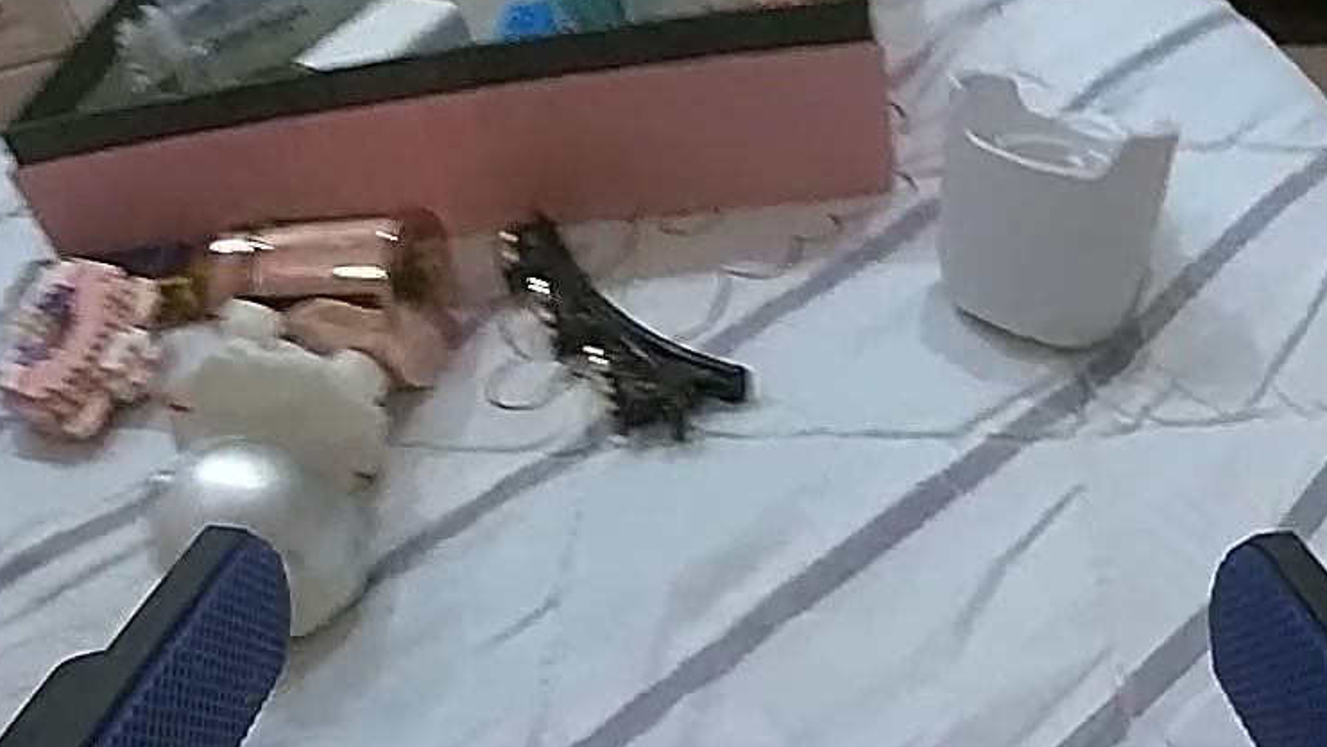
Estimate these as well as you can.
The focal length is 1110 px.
The white cup-like holder is approximately 0.049 meters in width.
The estimated depth of the white cup-like holder from the camera is 0.228 meters.
As the crow flies, the white cup-like holder seen at (1052, 223) to the black hair clip seen at (613, 339) is 0.103 meters.
